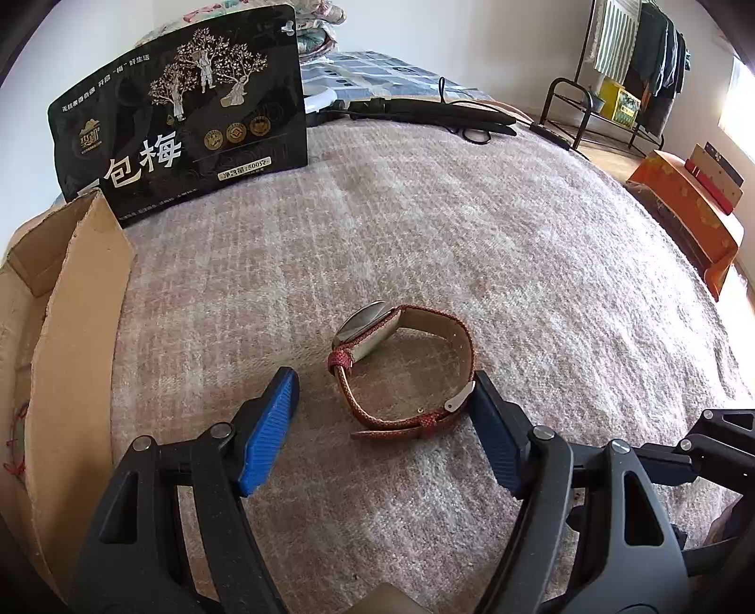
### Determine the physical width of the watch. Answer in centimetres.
Just about 6 centimeters.

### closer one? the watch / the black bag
Looks like the watch.

